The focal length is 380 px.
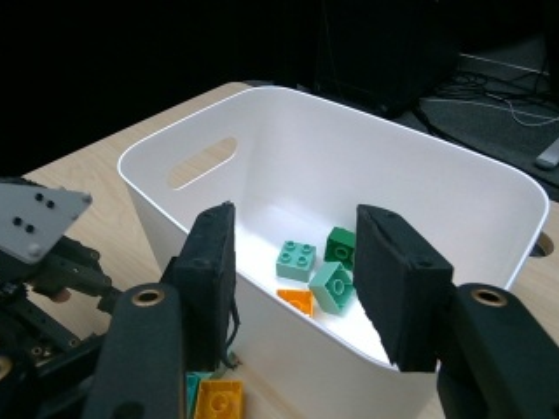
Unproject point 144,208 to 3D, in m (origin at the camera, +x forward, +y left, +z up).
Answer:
(0.258, 0.094, 0.001)

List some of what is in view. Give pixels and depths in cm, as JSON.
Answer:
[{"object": "bin", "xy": [434, 164], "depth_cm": 29.4}, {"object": "dark green brick", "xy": [341, 243], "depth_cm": 36.2}]

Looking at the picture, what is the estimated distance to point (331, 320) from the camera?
0.334 meters

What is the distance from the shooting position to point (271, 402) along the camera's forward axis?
288 mm

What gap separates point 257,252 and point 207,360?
321mm

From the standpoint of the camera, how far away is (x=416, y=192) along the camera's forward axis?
12.51 inches

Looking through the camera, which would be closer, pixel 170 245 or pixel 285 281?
pixel 170 245

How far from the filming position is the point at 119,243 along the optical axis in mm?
415

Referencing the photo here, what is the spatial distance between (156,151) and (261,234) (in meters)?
0.155

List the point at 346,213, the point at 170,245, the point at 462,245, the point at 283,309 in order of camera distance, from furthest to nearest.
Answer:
the point at 346,213 → the point at 462,245 → the point at 170,245 → the point at 283,309

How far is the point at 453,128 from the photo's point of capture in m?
1.773

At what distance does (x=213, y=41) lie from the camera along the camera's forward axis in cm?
123.2

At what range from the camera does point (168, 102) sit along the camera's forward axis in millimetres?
1184

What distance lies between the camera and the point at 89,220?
1.451 ft

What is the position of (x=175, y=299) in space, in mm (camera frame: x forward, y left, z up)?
(66, 18, -16)

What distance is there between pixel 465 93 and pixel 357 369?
218.6 cm

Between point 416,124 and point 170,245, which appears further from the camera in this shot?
point 416,124

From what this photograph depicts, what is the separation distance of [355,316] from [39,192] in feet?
0.858
